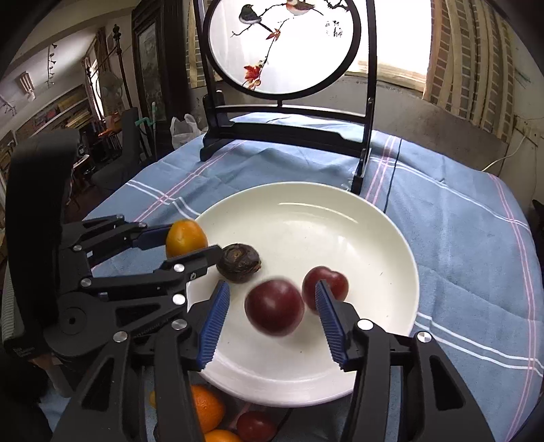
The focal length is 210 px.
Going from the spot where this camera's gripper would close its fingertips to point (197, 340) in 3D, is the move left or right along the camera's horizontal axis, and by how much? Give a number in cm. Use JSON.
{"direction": "left", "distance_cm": 3.1}

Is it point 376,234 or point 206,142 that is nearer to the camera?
point 376,234

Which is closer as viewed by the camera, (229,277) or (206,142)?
(229,277)

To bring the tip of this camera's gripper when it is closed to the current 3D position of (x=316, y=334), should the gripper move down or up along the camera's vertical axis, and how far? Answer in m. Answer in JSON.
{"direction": "down", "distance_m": 0.055}

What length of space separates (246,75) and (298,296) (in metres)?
0.393

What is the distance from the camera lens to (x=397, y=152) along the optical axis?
1.286ft

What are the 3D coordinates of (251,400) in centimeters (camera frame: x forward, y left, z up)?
(11.0, 1.5, -11.7)

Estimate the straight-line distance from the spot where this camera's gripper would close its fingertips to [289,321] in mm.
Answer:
27

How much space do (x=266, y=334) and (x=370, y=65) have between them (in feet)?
1.204

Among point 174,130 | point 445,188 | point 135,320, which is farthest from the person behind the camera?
point 174,130

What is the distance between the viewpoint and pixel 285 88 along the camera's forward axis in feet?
1.039

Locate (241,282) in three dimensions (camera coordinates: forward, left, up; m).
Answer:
(0.211, 0.033, -0.053)

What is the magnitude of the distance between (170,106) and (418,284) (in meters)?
1.605

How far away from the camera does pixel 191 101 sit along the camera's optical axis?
126.1 cm

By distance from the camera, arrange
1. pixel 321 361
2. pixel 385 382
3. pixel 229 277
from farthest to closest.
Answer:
pixel 229 277
pixel 321 361
pixel 385 382

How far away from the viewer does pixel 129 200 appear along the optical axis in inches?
13.80

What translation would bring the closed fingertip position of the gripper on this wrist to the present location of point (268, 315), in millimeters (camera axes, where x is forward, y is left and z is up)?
(2, 4, -19)

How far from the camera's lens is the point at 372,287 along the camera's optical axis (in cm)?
19.1

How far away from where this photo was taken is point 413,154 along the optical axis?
15.35 inches

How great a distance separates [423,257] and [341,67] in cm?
31.2

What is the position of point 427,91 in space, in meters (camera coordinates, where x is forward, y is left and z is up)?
(0.486, -0.576, 0.526)

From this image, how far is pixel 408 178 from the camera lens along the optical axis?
1.092ft

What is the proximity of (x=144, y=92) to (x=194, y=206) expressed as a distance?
1711 mm

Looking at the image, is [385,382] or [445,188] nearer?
[385,382]

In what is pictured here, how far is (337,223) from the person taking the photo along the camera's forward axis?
0.249m

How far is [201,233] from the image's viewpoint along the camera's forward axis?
0.530 feet

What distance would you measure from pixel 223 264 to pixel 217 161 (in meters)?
0.284
